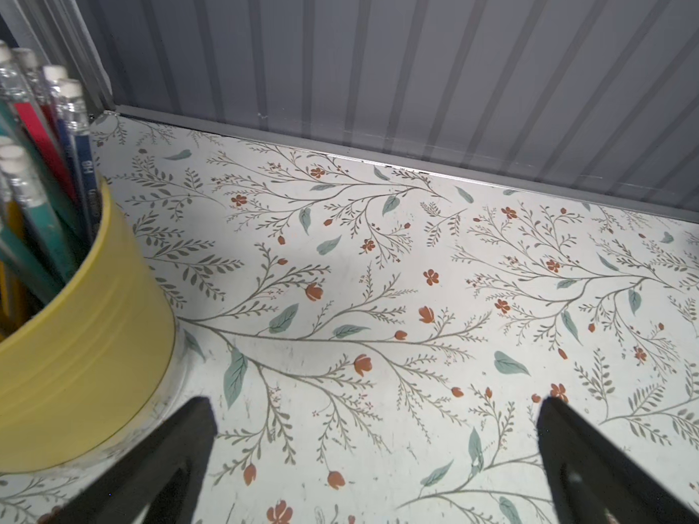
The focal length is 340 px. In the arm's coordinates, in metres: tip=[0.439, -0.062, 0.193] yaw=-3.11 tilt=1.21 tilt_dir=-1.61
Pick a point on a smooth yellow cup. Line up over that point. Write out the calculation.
Smooth yellow cup: pixel (22, 409)
Where the gripper would land: (323, 491)
Gap right in the picture ≈ -0.125 m
Gap up in the picture ≈ 0.011 m
Picture right, in the arm's axes = (cos(yaw), sin(yaw)) = (cos(-3.11), sin(-3.11)) = (-1.000, -0.032)
Picture up, in the arm's axes = (-sin(yaw), cos(yaw)) = (0.032, -1.000)
Move = gap right · picture right + gap up · picture up = -0.125 · (-1.000, -0.032) + 0.011 · (0.032, -1.000) = (0.125, -0.007) m
New position = tip + move = (0.439, -0.062) + (0.125, -0.007) = (0.564, -0.069) m
Length of the move = √(0.125² + (-0.007)²) = 0.125 m
Lined up before the move (within 0.02 m)? 0.125 ≥ 0.02, so no
